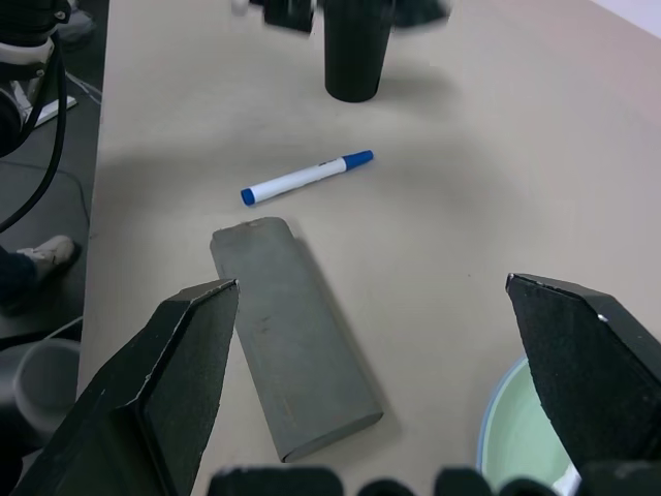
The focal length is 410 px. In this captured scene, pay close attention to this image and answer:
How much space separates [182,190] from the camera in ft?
1.157

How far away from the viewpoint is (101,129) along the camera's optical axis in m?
0.406

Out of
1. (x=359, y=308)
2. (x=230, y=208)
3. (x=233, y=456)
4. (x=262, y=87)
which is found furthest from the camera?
(x=262, y=87)

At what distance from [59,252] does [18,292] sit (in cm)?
16.2

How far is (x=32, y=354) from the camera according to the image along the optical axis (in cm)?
34.8

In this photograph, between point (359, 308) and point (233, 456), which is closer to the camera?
point (233, 456)

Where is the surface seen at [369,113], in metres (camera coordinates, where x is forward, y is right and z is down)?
(0.434, 0.046, -0.145)

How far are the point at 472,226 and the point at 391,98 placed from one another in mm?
192

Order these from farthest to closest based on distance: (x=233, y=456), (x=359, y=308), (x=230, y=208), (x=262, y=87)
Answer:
1. (x=262, y=87)
2. (x=230, y=208)
3. (x=359, y=308)
4. (x=233, y=456)

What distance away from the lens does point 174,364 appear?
0.218 feet

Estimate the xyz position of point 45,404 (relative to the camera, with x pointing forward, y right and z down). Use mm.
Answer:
(334, -232, 129)

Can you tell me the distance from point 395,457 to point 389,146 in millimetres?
280

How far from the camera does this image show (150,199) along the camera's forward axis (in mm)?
345

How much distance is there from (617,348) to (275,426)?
0.185m

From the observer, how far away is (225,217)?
0.334 metres

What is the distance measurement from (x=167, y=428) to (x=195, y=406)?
0.011 m

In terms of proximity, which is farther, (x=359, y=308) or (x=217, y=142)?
(x=217, y=142)

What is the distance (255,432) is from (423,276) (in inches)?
6.28

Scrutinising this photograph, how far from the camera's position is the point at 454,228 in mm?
337

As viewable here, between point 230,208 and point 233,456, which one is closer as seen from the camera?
point 233,456

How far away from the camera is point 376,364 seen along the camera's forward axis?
25.9cm

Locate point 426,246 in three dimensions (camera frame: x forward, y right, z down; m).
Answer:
(0.323, 0.079, -0.002)

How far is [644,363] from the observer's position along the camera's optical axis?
0.203ft
